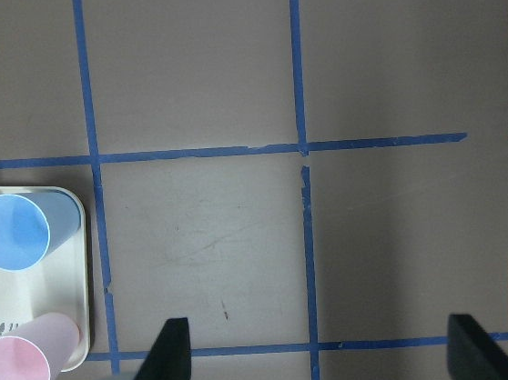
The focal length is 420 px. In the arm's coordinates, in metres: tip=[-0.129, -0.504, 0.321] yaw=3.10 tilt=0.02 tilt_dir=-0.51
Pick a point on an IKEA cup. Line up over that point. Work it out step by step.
IKEA cup: at (31, 224)
Going straight down, the gripper lands at: (299, 195)
Gap right in the image ~ -0.304 m
Gap up in the image ~ -0.027 m
Image right, in the arm's axes = (cos(yaw), sin(yaw)) = (cos(3.10), sin(3.10)) = (-0.999, 0.042)
Image up, in the arm's axes = (-sin(yaw), cos(yaw)) = (-0.042, -0.999)
Move = gap right * image right + gap up * image up = -0.304 * (-0.999, 0.042) + (-0.027) * (-0.042, -0.999) = (0.305, 0.014) m
Target = tip + move = (-0.129, -0.504) + (0.305, 0.014) = (0.176, -0.490) m
Length of the move = sqrt(0.305**2 + 0.014**2) = 0.305 m
Lined up before the move (within 0.02 m)? 0.305 >= 0.02, so no
